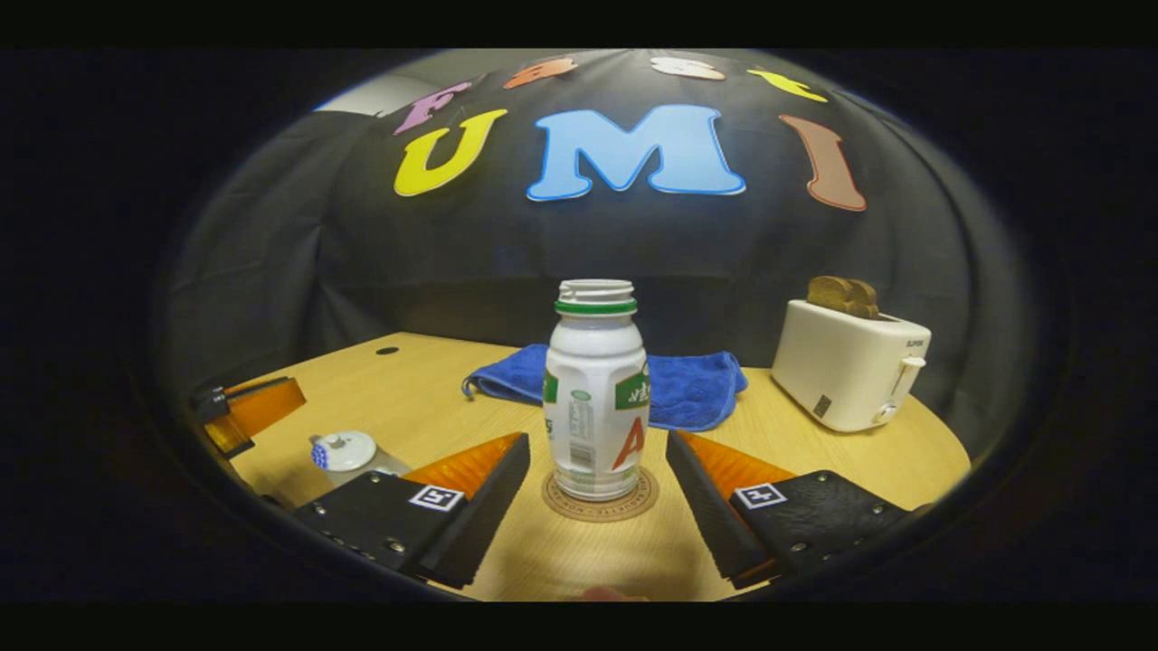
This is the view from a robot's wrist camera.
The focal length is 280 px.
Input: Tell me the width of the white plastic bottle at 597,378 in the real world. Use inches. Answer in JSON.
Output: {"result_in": 2.2}
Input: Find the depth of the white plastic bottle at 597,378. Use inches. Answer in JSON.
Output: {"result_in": 5.0}
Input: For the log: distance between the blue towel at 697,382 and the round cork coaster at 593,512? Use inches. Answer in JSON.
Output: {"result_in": 9.3}
